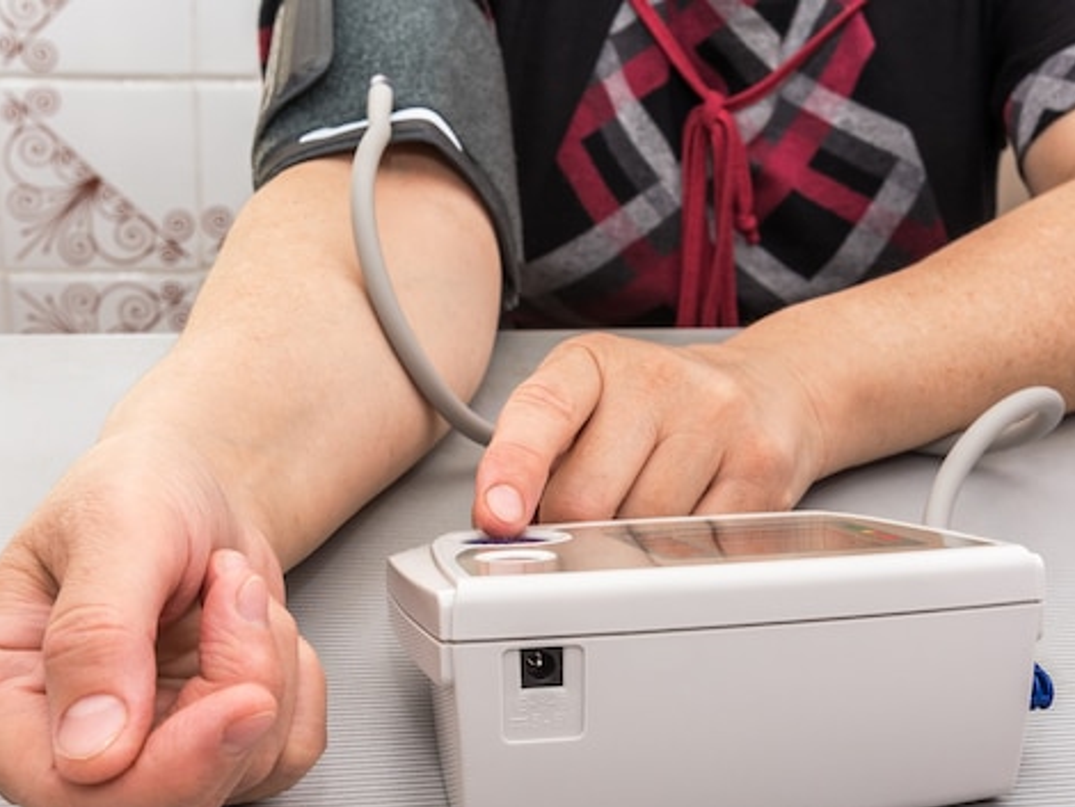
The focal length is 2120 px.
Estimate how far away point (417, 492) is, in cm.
71.7
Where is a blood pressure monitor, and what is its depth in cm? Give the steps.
Pixel: (719, 673)
Edges: (431, 682), (1030, 664)
Size in pixels = sqrt((1030 - 431)**2 + (682 - 664)**2) = 599 px
Physical size ~ 14.0 cm
Depth = focal length * physical size / size in pixels = 2120 * 14.0 / 599 = 49.5 cm
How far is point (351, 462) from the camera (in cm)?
66.8
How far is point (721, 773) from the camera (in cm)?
49.8
